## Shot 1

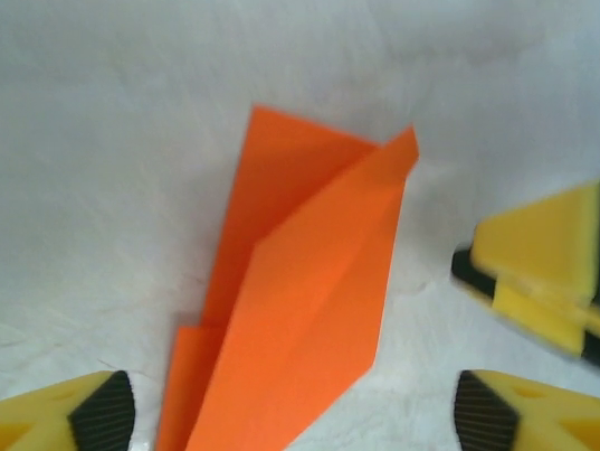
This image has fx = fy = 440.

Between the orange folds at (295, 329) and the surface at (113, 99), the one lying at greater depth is the orange folds at (295, 329).
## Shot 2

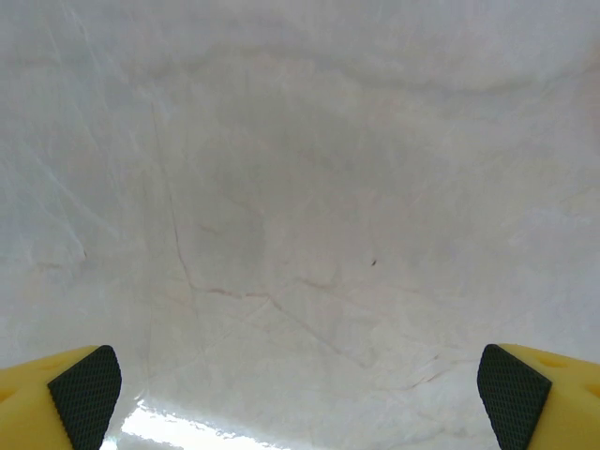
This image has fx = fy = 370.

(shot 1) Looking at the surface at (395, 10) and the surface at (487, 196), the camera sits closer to the surface at (395, 10).
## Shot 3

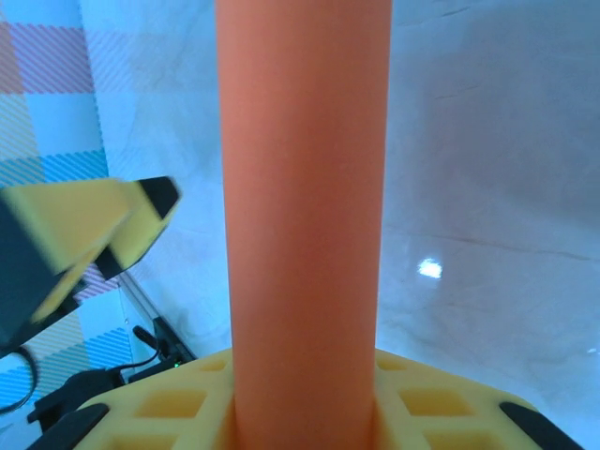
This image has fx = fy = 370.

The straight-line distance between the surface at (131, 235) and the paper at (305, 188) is 19.5 centimeters.
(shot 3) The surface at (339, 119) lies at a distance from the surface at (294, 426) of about 5.4 centimeters.
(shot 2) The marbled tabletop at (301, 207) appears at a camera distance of 17.7 centimeters.
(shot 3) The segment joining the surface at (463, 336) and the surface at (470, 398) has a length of 9.5 centimeters.
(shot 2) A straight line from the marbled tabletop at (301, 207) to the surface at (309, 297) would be 4.3 centimeters long.
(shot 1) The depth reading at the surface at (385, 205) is 21.9 centimeters.
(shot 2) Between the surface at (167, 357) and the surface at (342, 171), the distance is 11.9 centimeters.
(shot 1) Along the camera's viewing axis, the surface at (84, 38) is 15.3 centimeters out.
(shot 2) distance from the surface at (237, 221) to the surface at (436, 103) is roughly 12.0 centimeters
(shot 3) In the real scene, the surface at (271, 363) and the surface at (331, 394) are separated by 1.2 centimeters, point to point.
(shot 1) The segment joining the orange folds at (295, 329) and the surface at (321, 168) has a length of 7.4 centimeters.
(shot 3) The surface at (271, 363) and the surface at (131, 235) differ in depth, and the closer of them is the surface at (271, 363).
